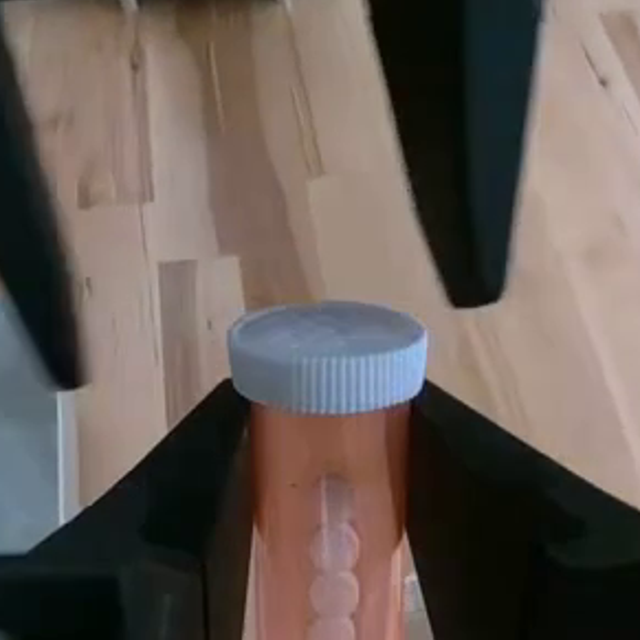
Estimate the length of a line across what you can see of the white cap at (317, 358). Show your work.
Physical size ~ 2.6 cm
Edges: (229, 358), (425, 358)
Size in the image = 425 - 229 = 196 px
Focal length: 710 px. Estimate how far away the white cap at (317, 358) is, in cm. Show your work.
Distance from the camera = focal length * physical size / size in the image = 710 * 2.6 / 196 = 9.4 cm
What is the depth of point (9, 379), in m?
0.326
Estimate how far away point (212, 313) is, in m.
0.373
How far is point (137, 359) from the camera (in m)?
0.359
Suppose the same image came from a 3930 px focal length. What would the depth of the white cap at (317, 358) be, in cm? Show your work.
Distance from the camera = focal length * physical size / size in the image = 3930 * 2.6 / 196 = 52.1 cm
